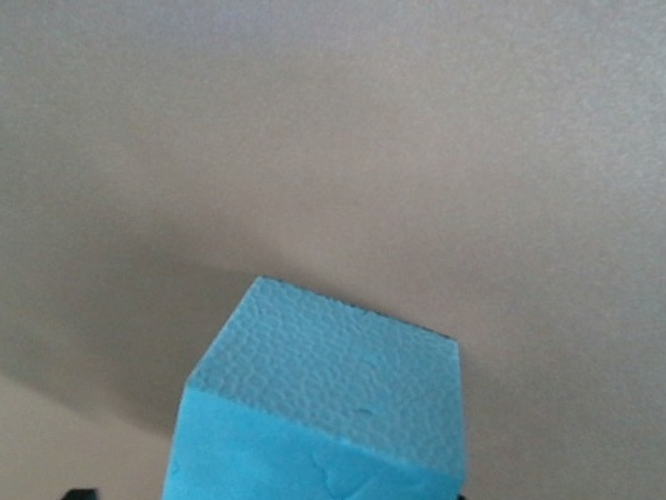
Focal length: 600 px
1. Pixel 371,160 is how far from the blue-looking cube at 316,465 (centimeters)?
Approx. 7.6 cm.
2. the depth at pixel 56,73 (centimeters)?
Approx. 15.6 cm.
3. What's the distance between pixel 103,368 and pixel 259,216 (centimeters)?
Approx. 7.5 cm.
